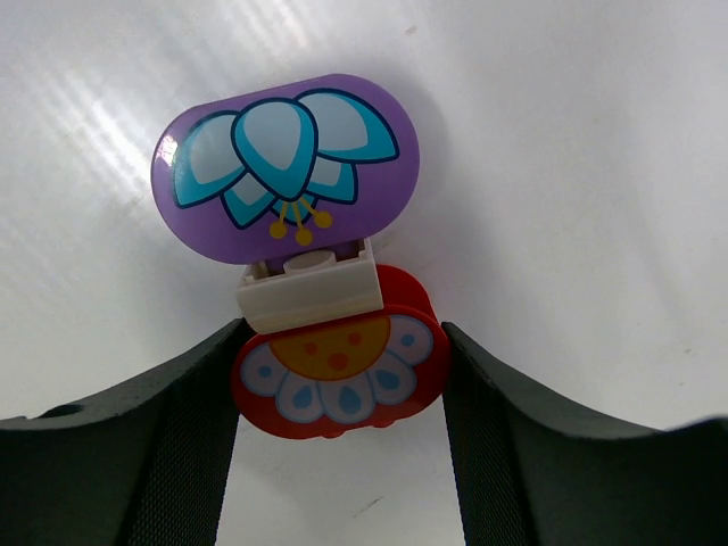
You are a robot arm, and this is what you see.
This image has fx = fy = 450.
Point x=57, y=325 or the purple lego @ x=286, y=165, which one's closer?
The purple lego @ x=286, y=165.

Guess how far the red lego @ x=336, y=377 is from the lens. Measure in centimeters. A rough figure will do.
Around 12 centimetres.

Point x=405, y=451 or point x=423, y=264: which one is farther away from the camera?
Point x=405, y=451.

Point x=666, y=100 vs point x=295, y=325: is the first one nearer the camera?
Nope.

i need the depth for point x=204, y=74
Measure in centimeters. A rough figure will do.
Around 12 centimetres.

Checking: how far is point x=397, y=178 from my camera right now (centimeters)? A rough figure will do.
Around 10 centimetres.

